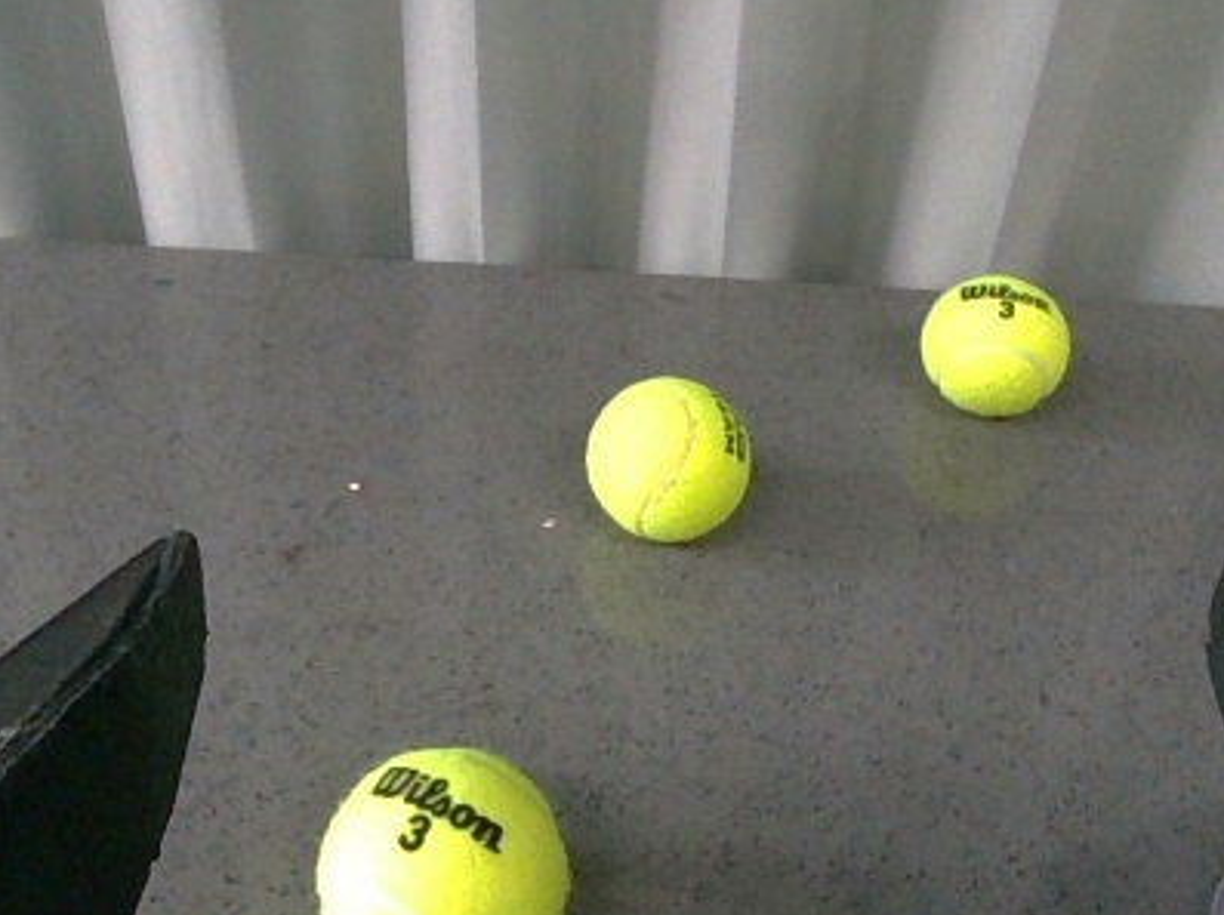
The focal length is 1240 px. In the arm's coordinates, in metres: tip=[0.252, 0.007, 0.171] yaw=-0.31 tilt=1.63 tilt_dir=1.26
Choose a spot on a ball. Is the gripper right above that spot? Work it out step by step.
Ball: at (445, 873)
Spot straight below the gripper: below the picture
Offset right in the picture ≈ -0.038 m
Offset up in the picture ≈ 0.137 m
Picture right, in the arm's axes = (cos(yaw), sin(yaw)) = (cos(-0.31), sin(-0.31)) = (0.952, -0.305)
Picture up, in the arm's axes = (-sin(yaw), cos(yaw)) = (0.305, 0.952)
Move = offset right × picture right + offset up × picture up = -0.038 × (0.952, -0.305) + 0.137 × (0.305, 0.952) = (0.006, 0.142) m
Target = tip + move = (0.252, 0.007) + (0.006, 0.142) = (0.258, 0.149) m
Length of the move = √(0.006² + 0.142²) = 0.142 m
Lined up (within 0.02 m)? 0.142 ≥ 0.02, so no
